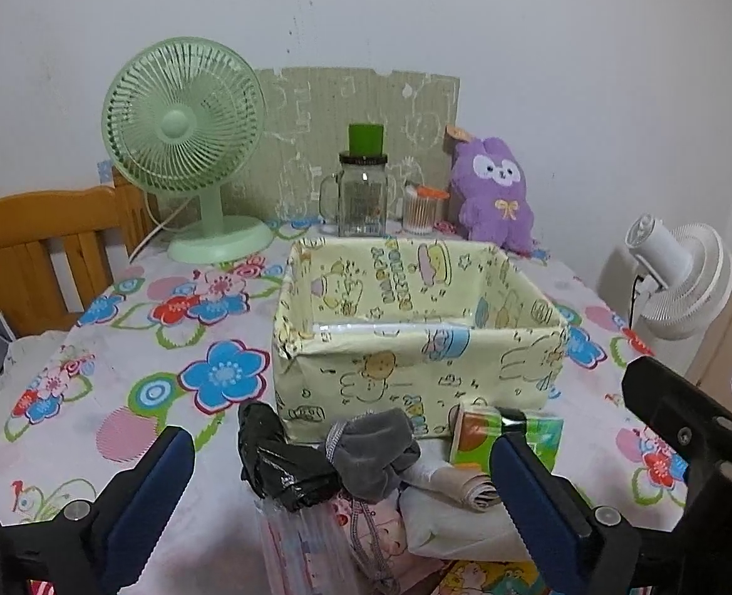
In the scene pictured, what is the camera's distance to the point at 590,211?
75.9cm

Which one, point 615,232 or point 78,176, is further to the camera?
point 615,232

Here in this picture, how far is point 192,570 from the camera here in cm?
16.7

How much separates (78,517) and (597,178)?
3.083 ft

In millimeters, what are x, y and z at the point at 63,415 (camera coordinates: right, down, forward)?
(-270, 102, 255)

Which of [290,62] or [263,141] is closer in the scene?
[290,62]

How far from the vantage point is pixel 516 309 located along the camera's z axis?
303 millimetres

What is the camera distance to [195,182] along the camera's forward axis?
45.4 centimetres

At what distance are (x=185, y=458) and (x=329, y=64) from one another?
65.7cm

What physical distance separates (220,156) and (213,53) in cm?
13.5

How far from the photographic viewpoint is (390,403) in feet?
0.80

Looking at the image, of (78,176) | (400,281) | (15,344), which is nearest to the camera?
(400,281)

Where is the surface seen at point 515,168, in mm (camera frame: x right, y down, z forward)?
(266, -229, 621)

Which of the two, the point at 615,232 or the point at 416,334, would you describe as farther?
the point at 615,232

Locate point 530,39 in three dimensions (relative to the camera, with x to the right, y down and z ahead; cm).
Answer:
(32.2, -49.9, 57.0)

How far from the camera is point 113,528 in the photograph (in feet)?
0.18

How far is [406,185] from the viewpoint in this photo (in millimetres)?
684

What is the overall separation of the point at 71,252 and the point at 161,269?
1.118ft

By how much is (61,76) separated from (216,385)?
2.316ft

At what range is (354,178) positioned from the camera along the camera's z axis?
544 mm

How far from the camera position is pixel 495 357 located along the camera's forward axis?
0.23m

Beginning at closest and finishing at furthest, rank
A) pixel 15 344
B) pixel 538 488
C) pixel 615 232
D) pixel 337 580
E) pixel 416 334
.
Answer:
pixel 538 488
pixel 337 580
pixel 416 334
pixel 15 344
pixel 615 232

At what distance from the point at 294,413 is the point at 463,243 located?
0.734ft
